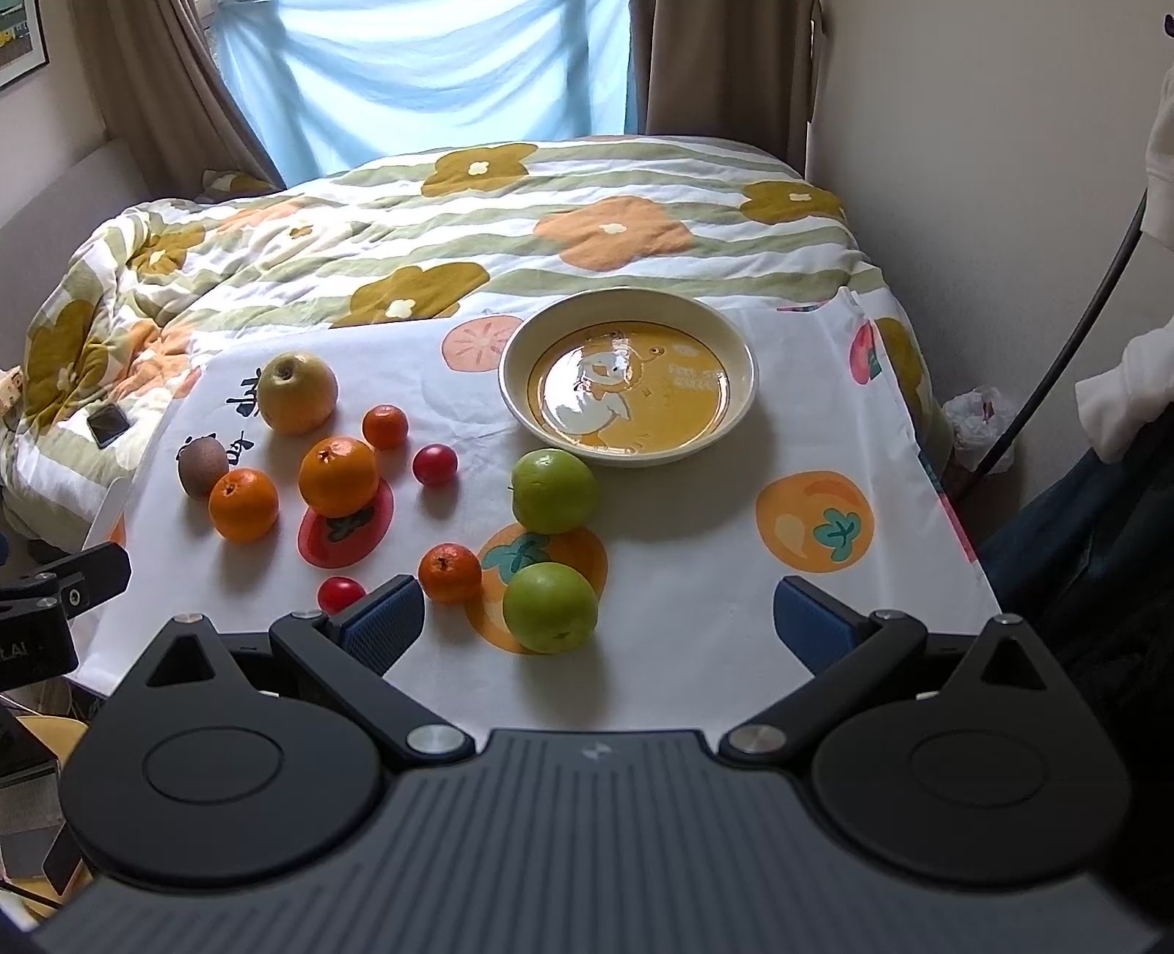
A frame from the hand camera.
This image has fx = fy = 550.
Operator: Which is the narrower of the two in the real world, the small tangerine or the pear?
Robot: The small tangerine
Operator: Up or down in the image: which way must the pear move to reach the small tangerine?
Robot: Down
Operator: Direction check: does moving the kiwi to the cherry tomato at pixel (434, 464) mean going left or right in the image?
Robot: Right
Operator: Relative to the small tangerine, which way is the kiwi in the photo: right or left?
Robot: Left
